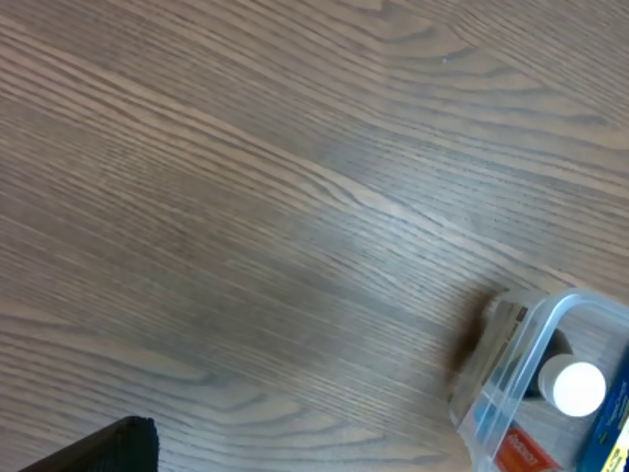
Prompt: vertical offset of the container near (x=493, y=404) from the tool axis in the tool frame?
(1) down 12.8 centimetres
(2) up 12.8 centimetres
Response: 1

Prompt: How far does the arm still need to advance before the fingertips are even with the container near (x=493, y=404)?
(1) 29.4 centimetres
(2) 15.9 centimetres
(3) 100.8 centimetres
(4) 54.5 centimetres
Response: 2

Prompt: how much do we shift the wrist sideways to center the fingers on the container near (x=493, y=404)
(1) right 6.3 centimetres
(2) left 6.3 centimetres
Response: 1

